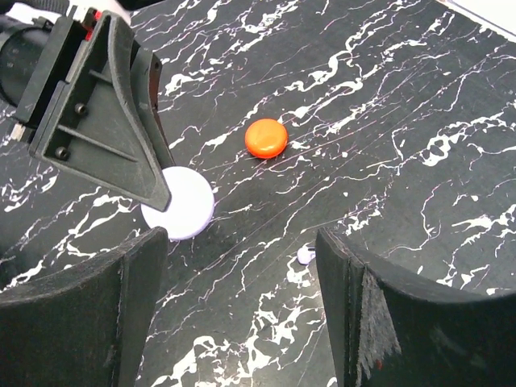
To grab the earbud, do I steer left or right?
Right.
